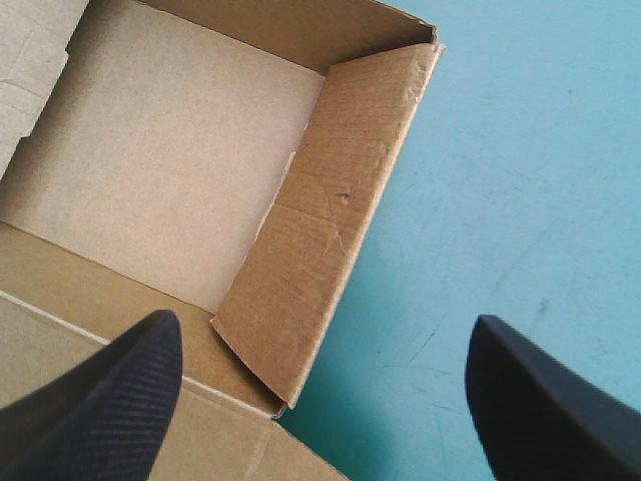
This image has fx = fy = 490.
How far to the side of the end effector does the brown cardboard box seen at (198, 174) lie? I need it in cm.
8 centimeters left, approximately.
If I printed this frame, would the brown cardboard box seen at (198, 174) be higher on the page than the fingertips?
Yes.
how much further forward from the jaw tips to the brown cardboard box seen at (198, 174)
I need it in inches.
9 inches forward.
